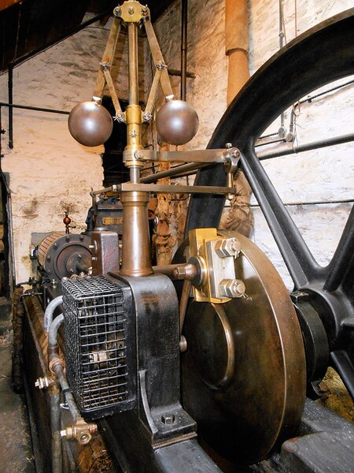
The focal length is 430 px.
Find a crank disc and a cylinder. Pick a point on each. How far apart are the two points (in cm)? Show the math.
Crank disc: pixel (245, 364), depth ~ 134.8 cm
Cylinder: pixel (135, 235), depth ~ 143.4 cm
Gap across the image ~ 53.5 cm
Depth gap = 143.4 - 134.8 = 8.6 cm
Distance = sqrt(gap across the image**2 + depth gap**2) = sqrt(53.5**2 + 8.6**2) = 54.2 cm
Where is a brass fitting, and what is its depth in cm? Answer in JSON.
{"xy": [215, 266], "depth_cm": 135.4}
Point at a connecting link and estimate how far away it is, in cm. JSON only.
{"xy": [230, 165], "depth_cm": 145.7}
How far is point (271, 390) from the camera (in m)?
1.266
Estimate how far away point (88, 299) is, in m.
1.277
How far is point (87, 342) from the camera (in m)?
1.311
